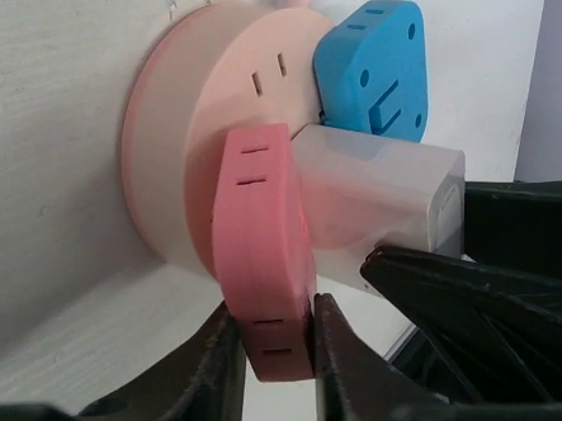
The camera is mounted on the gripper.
From this vantage point, how far off is the spot at pixel 121,199? Give it in centimeters.

15.8

Depth to the spot at pixel 353,396, please. Give it in centimeters.

7.4

Say the depth of the spot at pixel 322,71. Give it in centimeters.

16.5

camera to the spot at pixel 149,72 distance pls
Give it in centimeters.

14.9

